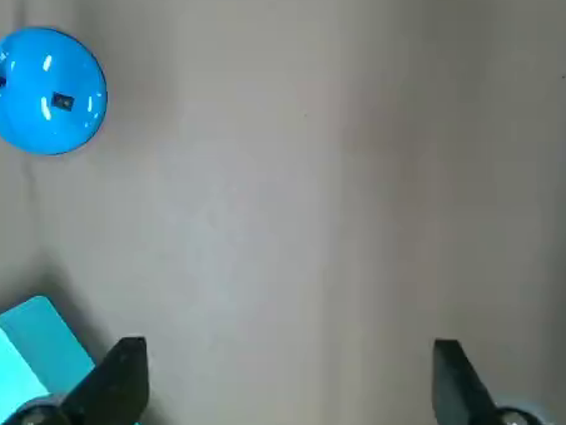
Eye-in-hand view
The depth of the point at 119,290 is 61.5 centimetres.
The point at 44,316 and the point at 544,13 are 67.7 centimetres apart.
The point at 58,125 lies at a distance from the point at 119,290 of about 20.7 centimetres.
